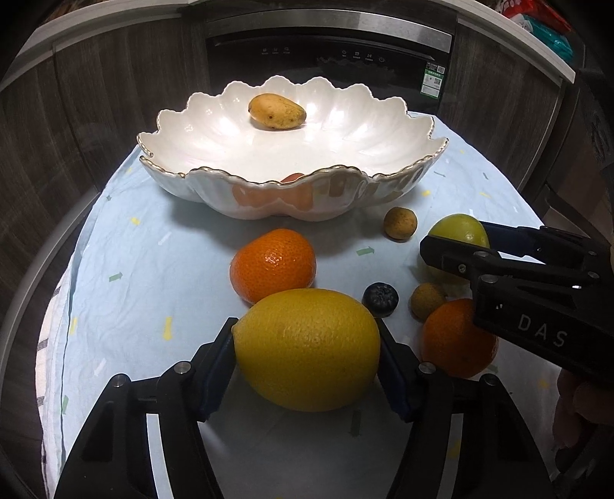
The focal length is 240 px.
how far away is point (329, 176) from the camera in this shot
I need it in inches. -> Approximately 4.0in
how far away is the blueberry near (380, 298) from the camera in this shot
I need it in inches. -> Approximately 5.1in
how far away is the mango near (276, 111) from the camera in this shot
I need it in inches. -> Approximately 9.6in
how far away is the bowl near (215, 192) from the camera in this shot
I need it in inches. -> Approximately 4.4in
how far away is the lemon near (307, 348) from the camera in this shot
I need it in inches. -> Approximately 2.8in
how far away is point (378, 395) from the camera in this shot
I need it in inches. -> Approximately 4.1in
